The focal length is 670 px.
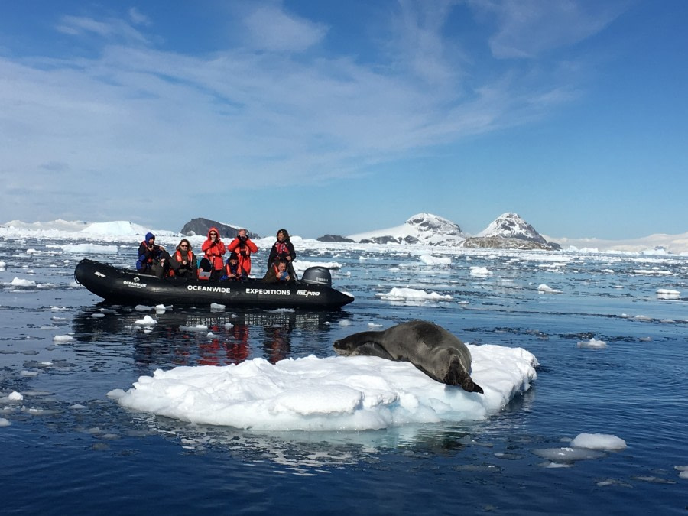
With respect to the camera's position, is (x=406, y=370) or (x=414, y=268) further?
(x=414, y=268)

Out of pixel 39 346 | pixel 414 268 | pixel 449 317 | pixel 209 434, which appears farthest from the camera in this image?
pixel 414 268

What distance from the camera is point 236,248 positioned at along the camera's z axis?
17.2 metres

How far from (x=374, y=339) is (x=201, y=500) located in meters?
4.57

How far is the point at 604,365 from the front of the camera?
10148 millimetres

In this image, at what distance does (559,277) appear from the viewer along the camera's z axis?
120 feet

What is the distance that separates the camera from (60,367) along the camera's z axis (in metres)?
8.65

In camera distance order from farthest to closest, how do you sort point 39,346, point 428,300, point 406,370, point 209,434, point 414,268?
point 414,268
point 428,300
point 39,346
point 406,370
point 209,434

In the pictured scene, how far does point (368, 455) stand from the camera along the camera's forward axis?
5.67 metres

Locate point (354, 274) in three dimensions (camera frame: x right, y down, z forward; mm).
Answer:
(476, 776, 31016)

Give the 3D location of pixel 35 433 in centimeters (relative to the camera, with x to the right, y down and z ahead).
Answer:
(-270, 154, 588)

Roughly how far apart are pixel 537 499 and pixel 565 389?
12.6 feet

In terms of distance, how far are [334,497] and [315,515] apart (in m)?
0.33

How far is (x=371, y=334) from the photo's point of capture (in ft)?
29.9

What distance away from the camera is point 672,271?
4888cm

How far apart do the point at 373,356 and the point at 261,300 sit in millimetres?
8102

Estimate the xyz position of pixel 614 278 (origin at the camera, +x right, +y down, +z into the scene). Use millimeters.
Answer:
(14719, 1124, 36594)

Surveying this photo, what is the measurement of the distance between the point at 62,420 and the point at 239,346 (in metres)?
4.75

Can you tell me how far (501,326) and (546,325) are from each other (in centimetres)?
123

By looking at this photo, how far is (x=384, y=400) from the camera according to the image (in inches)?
258

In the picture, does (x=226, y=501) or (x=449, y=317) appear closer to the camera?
(x=226, y=501)

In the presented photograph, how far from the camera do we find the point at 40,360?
29.7 feet

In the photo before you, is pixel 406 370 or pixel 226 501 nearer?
pixel 226 501
